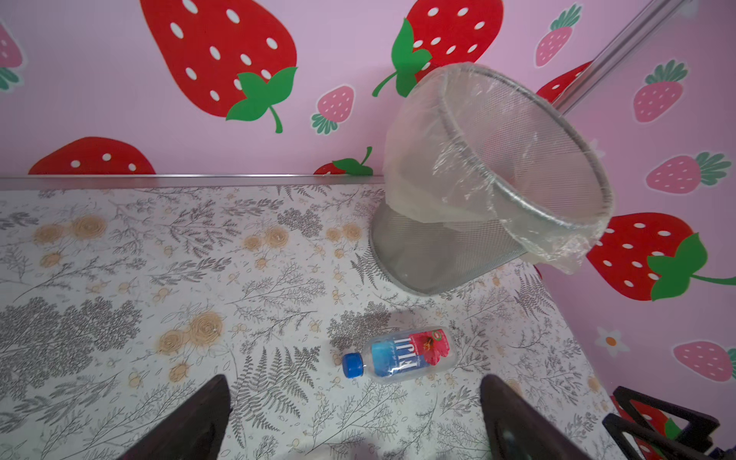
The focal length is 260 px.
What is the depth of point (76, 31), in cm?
28.1
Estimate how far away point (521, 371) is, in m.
0.484
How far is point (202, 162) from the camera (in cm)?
46.0
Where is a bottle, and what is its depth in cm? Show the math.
Position in the image: (402, 355)
Opposite edges: (342, 368), (454, 345)
Apparent size = √((454 − 342)² + (368 − 345)²) = 114 px
Physical size ≈ 17.3 cm
Depth = focal length × physical size / apparent size = 260 × 17.3 / 114 = 39.5 cm
